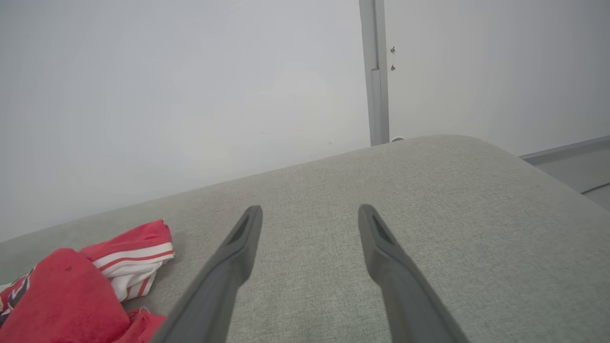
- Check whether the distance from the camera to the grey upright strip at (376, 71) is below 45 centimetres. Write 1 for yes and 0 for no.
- 0
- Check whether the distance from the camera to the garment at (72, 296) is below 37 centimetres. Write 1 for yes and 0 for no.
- 1
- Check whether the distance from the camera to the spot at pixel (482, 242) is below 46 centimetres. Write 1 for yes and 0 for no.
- 1
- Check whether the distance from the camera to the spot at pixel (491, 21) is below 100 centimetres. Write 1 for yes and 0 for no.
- 1
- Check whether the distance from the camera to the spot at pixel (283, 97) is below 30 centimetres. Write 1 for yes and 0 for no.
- 0
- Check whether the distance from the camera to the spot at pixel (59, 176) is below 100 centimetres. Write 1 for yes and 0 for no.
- 1
